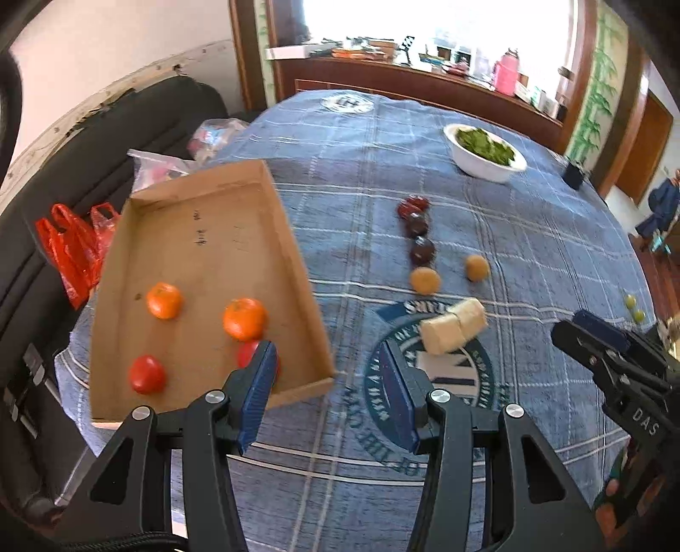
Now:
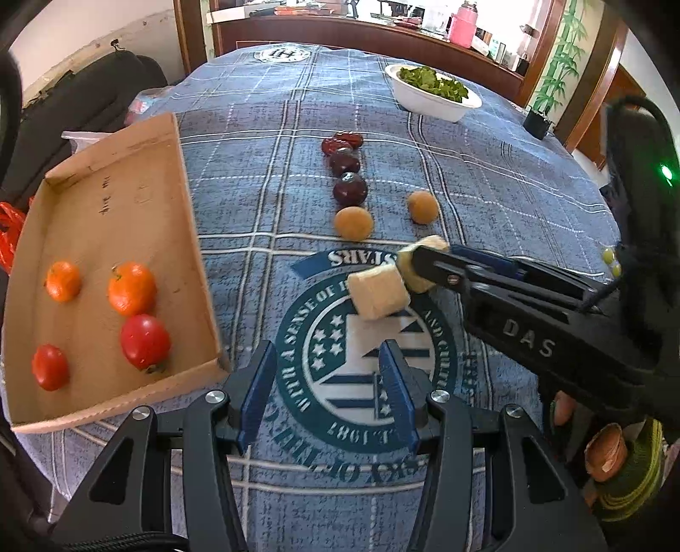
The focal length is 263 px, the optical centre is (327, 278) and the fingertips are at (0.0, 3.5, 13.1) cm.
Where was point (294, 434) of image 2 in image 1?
[375, 437]
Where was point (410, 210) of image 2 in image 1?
[467, 270]
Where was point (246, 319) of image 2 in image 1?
[343, 350]
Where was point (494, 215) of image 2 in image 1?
[531, 272]
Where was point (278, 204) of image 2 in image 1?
[365, 259]
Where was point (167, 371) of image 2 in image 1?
[278, 386]
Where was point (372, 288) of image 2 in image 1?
[438, 332]
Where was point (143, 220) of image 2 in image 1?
[243, 257]
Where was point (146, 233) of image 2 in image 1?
[249, 270]
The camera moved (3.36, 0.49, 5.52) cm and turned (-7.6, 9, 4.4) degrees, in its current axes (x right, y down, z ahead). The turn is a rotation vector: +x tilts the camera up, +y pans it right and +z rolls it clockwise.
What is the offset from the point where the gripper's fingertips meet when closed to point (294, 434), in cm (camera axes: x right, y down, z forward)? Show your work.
Match in image 1: (375, 437)
Lens distortion: too large to triangulate
Estimated depth ≈ 12.7 cm
Right of the camera ≈ -1.8 cm
Down from the camera ≈ 8.7 cm
From the fingertips = (right, down, depth) - fingertips = (-1.8, 8.7, 12.7) - (0.0, 3.5, 13.1) = (-1.8, 5.2, -0.4) cm
If I closed now, would that point be between the fingertips? no
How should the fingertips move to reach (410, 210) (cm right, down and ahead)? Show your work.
Match in image 1: (467, 270)
Lens distortion: too large to triangulate
Estimated depth ≈ 20.2 cm
Right of the camera ≈ 6.8 cm
Down from the camera ≈ -5.6 cm
From the fingertips = (right, down, depth) - fingertips = (6.8, -5.6, 20.2) - (0.0, 3.5, 13.1) = (6.8, -9.1, 7.1) cm
If I closed now, would that point be between the fingertips? no
